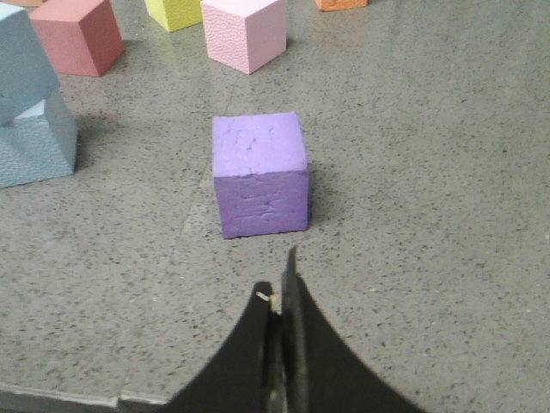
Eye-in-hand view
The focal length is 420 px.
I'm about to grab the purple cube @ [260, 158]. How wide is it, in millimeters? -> My estimate is 56 mm.
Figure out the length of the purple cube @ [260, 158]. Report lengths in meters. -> close to 0.080 m
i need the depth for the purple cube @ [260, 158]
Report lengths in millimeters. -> It's about 260 mm away.
